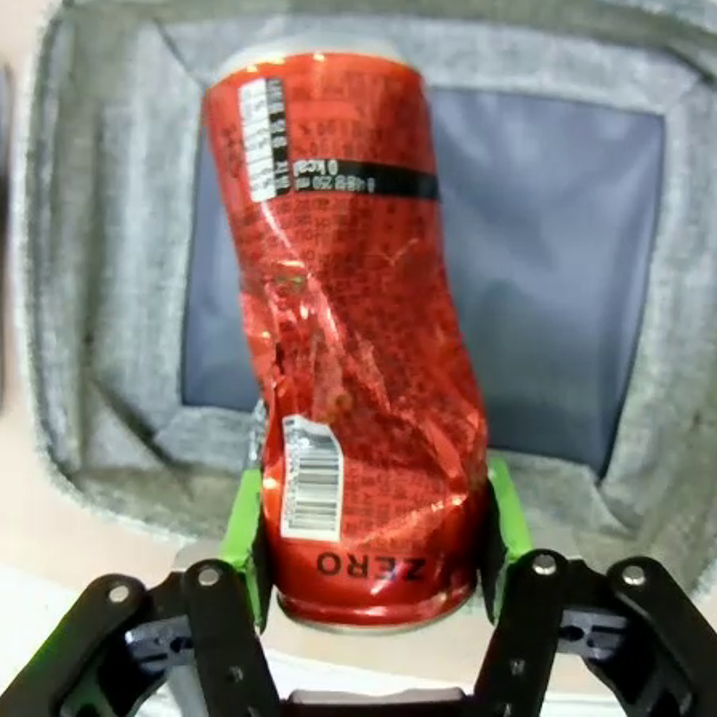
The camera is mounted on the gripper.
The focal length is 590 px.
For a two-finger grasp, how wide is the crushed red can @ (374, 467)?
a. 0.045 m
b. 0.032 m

a.

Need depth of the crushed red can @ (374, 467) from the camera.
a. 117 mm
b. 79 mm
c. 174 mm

a.

